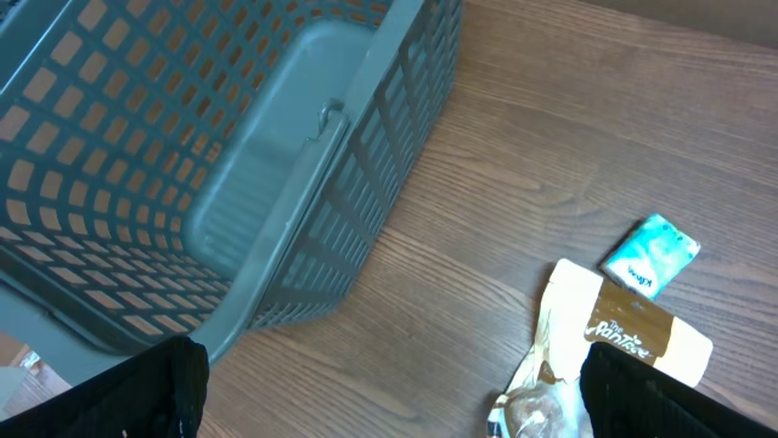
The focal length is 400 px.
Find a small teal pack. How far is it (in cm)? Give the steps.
Location: (658, 250)
Edge pixels: (623, 285), (678, 229)
Size in pixels = √((678 - 623)² + (285 - 229)²) = 78 px
Actual size ≈ 7.6 cm
Distance = focal length × actual size / size in pixels = 400 × 7.6 / 78 = 39.0 cm
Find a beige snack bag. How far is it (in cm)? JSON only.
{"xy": [592, 312], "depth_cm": 35.9}
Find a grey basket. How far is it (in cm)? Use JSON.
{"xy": [216, 122], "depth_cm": 47.2}
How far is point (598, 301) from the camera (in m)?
0.363
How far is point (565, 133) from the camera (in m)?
0.458
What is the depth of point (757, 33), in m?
0.437
